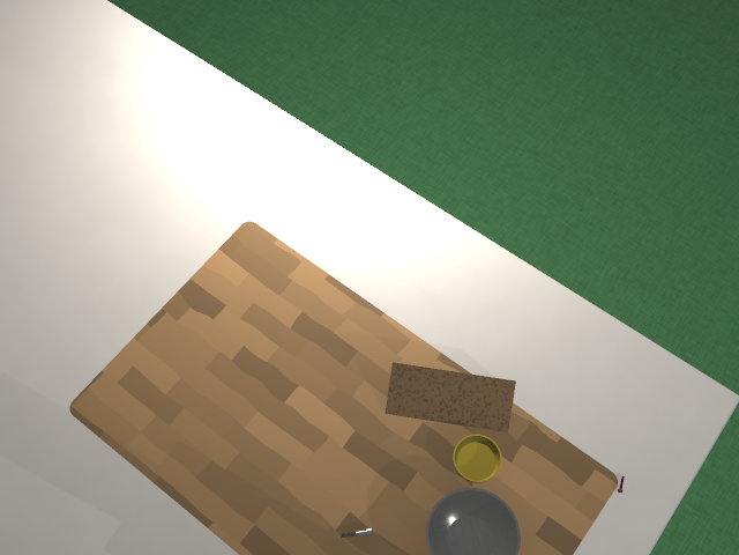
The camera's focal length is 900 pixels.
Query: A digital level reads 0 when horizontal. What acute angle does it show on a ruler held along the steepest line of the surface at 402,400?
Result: 33 deg.
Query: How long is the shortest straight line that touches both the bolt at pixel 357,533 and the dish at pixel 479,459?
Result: 116 millimeters.
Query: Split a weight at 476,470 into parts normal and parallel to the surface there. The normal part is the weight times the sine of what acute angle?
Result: 90 deg.
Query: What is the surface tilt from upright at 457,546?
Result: 90 deg.
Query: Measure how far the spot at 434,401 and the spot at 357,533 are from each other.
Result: 177 millimeters.
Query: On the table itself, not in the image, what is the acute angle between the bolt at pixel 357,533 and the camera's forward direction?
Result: 83 deg.
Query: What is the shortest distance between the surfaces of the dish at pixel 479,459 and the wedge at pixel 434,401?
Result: 16 millimeters.
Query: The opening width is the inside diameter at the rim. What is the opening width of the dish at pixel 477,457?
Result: 52 millimeters.
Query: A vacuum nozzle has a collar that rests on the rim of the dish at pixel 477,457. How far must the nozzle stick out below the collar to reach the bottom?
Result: 14 millimeters.
